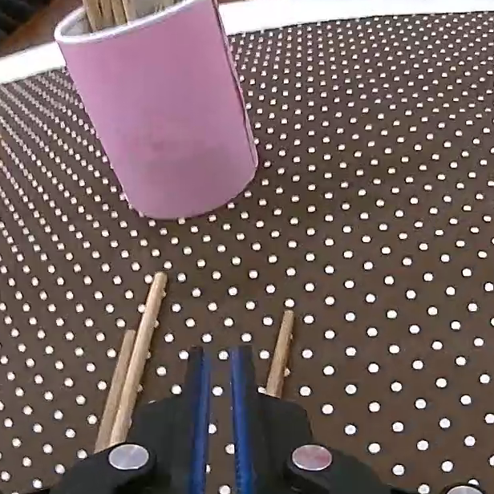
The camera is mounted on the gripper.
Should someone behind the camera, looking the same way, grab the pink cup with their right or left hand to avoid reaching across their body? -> Left.
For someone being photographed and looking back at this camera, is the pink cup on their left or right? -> Right.
